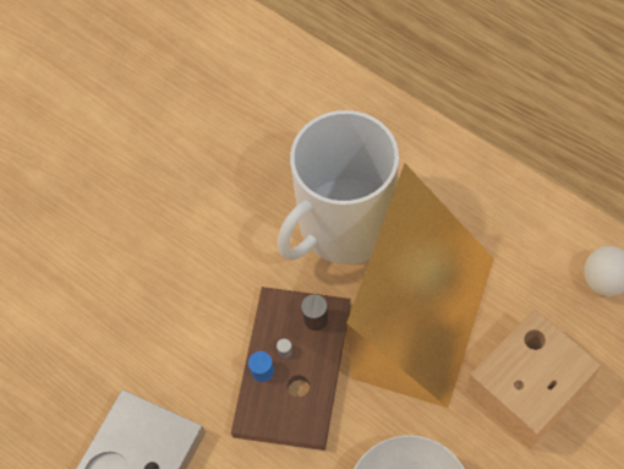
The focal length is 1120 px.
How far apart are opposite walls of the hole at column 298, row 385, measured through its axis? 0.02 metres.
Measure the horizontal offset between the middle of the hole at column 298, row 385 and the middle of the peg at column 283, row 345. 0.03 metres.
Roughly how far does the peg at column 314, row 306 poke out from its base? 0.03 metres.
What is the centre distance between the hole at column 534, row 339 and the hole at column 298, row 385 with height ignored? 0.19 metres.
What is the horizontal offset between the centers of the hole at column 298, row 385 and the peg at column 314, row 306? 0.06 metres.
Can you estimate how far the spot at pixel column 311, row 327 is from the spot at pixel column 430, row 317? 0.10 metres.
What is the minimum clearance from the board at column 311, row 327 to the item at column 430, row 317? 0.01 metres.
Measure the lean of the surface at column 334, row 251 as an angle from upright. 0 degrees.
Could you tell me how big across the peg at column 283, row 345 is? 0.01 metres.
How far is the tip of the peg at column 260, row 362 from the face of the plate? 0.02 metres.
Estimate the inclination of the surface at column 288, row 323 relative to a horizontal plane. 0 degrees.
